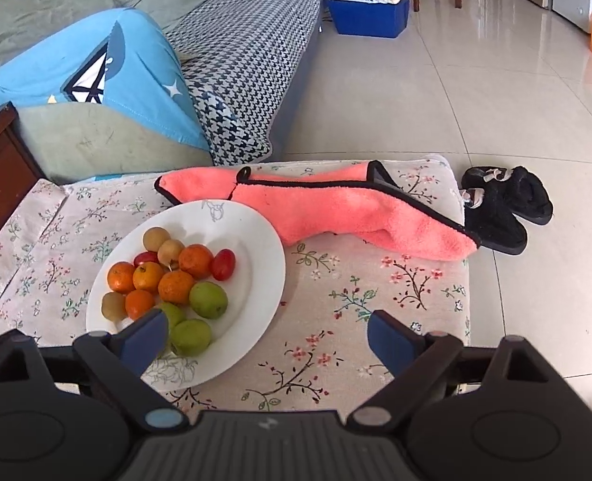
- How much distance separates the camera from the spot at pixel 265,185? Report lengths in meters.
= 0.343
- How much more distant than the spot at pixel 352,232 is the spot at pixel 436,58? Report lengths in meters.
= 0.926
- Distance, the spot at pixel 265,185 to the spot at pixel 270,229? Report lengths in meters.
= 0.051
